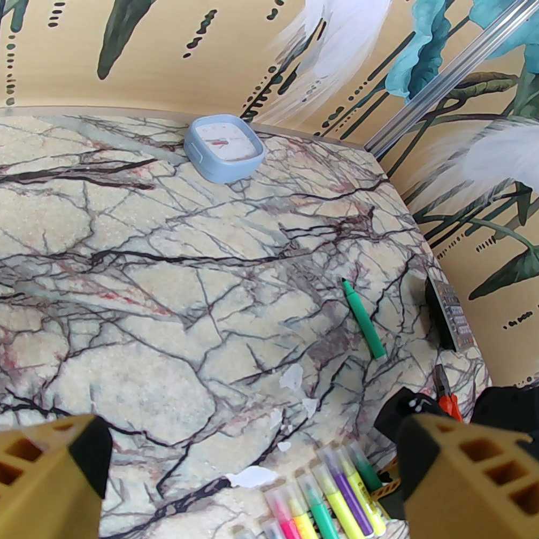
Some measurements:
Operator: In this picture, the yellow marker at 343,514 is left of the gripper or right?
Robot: right
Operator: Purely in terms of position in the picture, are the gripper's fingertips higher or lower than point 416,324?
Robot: Lower.
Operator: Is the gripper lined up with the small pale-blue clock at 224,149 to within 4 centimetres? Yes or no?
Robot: Yes.
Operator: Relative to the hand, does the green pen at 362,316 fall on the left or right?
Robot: right
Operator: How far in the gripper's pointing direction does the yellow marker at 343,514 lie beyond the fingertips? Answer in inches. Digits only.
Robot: 3
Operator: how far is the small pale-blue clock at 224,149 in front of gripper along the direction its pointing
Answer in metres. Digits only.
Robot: 0.39
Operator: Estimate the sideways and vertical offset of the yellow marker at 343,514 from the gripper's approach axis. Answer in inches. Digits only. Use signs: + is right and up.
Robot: [4, -11]
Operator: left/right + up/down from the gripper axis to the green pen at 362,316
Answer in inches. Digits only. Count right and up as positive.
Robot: [6, -7]
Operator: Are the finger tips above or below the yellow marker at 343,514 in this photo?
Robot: Above.
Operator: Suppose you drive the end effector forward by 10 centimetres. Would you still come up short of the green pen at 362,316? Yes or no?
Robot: Yes.
